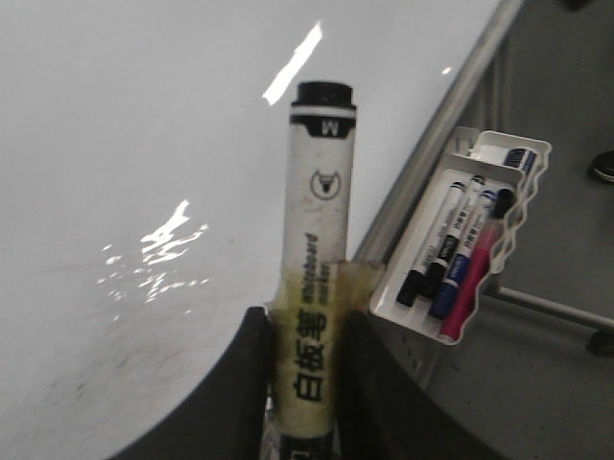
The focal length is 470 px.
Taking 130 millimeters as the threshold, is the marker @ (317, 241) beyond it from the camera? Yes or no? Don't guess: give "NOT_FOUND" if it isn't shown. -> No.
The surface at (269, 229) — depth? Reply in plain English. -> Roughly 274 millimeters.
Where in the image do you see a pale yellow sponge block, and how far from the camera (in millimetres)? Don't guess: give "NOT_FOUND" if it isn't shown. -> NOT_FOUND
How far away from the viewer does the surface at (390, 146) sit? Reply in plain English. -> Around 326 millimeters.
